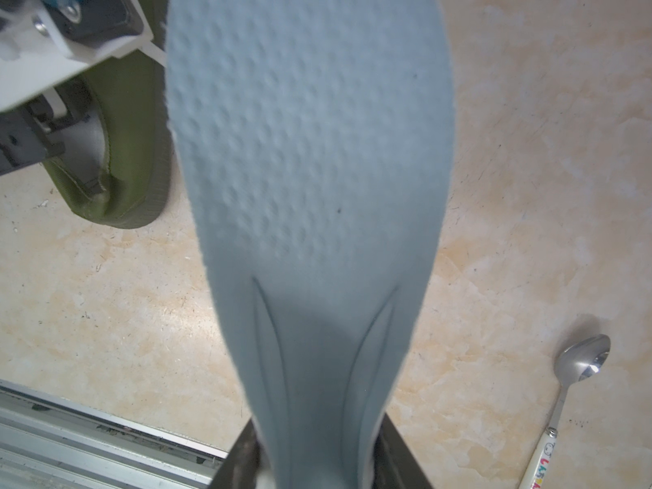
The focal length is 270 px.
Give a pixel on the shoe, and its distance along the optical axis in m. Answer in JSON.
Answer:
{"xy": [133, 139], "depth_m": 0.201}

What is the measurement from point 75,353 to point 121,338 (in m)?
0.057

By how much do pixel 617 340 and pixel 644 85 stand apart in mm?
199

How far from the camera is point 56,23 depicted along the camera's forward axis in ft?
0.391

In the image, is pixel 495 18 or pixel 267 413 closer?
pixel 267 413

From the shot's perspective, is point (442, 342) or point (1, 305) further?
point (1, 305)

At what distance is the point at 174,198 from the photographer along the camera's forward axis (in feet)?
0.851

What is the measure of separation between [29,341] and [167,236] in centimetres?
19.5

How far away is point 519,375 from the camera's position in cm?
25.5

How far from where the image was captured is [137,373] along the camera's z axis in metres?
0.280

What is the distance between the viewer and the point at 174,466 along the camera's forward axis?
0.939ft

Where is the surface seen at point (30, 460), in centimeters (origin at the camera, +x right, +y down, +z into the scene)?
(-33.3, 22.7, 29.1)

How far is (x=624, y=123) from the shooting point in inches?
9.09

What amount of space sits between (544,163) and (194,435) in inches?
16.33

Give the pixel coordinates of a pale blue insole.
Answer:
[309, 170]

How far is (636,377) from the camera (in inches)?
9.80

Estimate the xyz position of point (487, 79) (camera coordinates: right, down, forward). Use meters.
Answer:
(0.133, -0.126, 0.234)

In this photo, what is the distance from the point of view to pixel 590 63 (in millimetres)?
229
